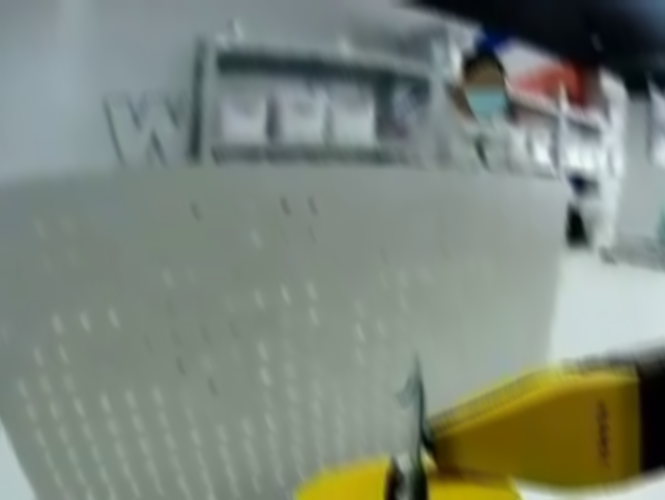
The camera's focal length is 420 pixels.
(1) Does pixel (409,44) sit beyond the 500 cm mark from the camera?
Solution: No
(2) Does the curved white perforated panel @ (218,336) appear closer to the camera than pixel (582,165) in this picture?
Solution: Yes
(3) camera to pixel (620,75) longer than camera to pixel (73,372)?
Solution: Yes
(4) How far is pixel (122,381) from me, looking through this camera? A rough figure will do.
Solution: 32 cm
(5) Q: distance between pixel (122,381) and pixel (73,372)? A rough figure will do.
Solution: 5 cm
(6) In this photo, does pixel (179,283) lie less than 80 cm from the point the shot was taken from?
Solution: Yes
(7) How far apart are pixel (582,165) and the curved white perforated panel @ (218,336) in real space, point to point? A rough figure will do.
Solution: 456 cm
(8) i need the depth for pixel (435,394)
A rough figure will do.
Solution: 49 cm
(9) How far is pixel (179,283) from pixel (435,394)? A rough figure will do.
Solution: 33 cm
